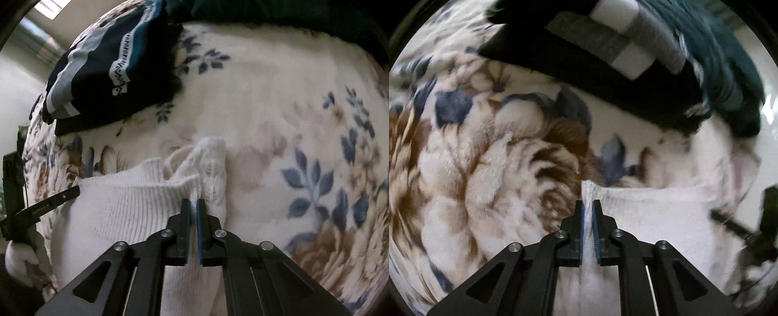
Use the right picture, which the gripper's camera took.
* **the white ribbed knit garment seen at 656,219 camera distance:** 5.9 inches.
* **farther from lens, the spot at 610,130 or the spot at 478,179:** The spot at 610,130.
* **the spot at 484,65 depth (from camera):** 3.4 inches.
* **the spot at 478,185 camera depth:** 3.1 inches.
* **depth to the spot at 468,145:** 3.0 inches.
